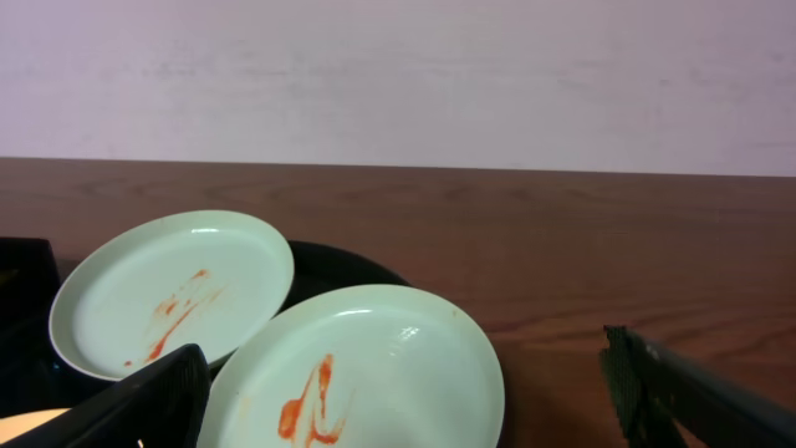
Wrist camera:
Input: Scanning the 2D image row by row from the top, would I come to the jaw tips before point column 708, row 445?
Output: yes
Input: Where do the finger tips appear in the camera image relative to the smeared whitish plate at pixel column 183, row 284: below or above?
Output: below
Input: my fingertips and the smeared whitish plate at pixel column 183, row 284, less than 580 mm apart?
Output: yes
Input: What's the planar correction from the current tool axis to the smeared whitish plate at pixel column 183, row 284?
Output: 185 mm to the left, 123 mm down
